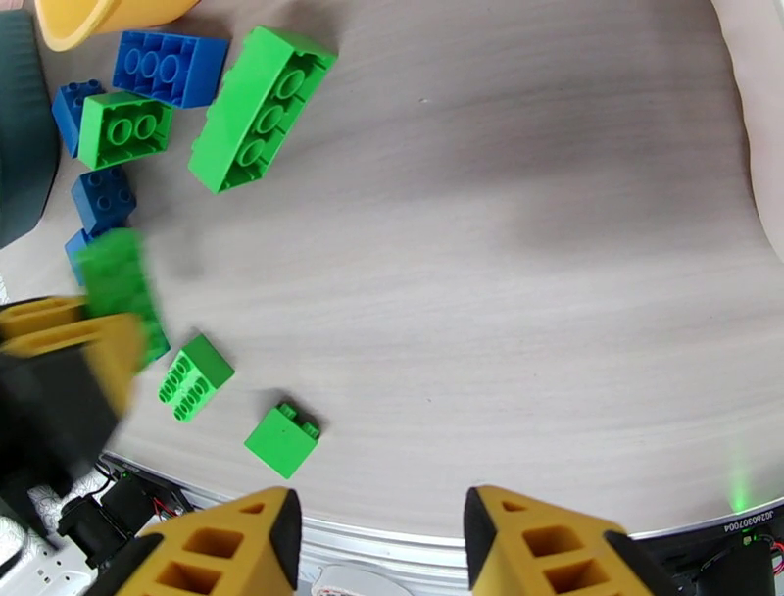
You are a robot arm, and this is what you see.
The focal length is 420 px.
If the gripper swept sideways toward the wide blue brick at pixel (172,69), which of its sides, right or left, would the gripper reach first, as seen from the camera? right
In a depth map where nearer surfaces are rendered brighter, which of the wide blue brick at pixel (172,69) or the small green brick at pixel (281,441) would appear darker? the small green brick
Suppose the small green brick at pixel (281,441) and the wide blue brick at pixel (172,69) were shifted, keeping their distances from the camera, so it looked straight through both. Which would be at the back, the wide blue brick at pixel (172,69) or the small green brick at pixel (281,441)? the small green brick
